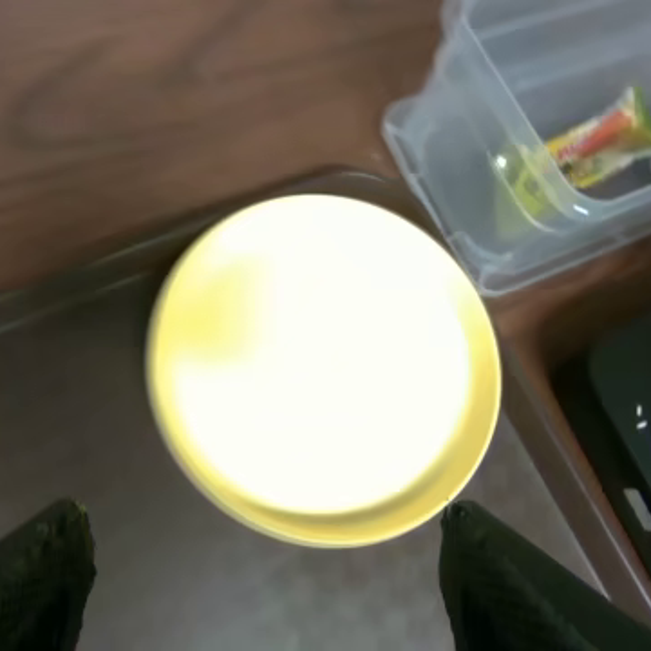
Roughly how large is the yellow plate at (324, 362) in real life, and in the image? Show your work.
True size ≈ 19.1 cm
Edges: (147, 370), (498, 370)
Apparent size = 498 − 147 = 351 px
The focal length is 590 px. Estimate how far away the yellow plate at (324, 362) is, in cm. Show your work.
Distance = focal length × true size ÷ apparent size = 590 × 19.1 ÷ 351 = 32.1 cm
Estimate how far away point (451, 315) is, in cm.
34.0
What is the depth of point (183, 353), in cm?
31.2
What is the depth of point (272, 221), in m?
0.328
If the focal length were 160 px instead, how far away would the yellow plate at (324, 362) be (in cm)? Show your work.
Distance = focal length × true size ÷ apparent size = 160 × 19.1 ÷ 351 = 8.7 cm
